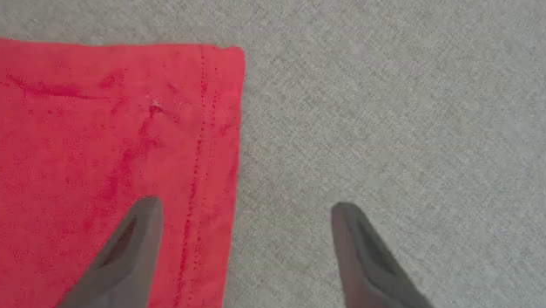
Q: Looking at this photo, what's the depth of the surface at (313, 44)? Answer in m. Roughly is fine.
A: 0.18 meters.
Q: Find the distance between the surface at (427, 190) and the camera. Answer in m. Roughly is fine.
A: 0.19 meters.
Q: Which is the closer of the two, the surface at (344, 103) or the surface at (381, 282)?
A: The surface at (381, 282).
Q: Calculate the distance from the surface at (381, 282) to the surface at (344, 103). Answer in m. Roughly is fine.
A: 0.11 meters.
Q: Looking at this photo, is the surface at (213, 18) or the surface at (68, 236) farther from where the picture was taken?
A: The surface at (213, 18).
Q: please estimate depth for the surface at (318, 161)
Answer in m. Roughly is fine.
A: 0.18 meters.
